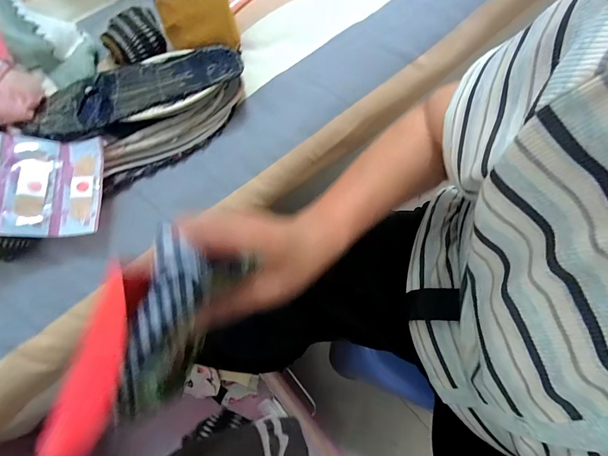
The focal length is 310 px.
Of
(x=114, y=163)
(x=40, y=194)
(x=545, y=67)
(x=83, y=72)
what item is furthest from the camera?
(x=83, y=72)

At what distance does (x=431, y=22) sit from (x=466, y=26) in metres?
0.05

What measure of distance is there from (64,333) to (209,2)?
0.36 metres

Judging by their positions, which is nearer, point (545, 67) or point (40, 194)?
point (545, 67)

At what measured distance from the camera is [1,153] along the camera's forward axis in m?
0.28

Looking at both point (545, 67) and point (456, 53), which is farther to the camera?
point (456, 53)

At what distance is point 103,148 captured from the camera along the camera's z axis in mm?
307

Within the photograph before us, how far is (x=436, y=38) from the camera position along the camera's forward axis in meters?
0.39

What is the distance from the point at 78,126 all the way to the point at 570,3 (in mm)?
381

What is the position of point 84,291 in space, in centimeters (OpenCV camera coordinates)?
(-20.4, 5.9, 29.1)

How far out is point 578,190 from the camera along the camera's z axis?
0.484ft

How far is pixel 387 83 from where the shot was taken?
0.38 m

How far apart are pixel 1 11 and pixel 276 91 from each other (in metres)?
0.32

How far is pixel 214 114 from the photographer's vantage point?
0.34m

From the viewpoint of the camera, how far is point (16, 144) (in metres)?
0.28

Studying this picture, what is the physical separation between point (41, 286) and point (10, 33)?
0.920 feet

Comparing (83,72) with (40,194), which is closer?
(40,194)

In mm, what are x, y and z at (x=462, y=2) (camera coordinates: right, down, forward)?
(201, -287, 398)

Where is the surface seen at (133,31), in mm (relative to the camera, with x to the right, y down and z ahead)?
(-194, -223, 355)

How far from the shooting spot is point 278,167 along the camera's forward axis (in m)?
0.34

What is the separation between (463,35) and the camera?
40.7 centimetres

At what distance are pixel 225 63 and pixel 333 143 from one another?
0.472ft

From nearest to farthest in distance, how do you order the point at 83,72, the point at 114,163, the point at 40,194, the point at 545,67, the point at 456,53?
1. the point at 545,67
2. the point at 40,194
3. the point at 114,163
4. the point at 83,72
5. the point at 456,53
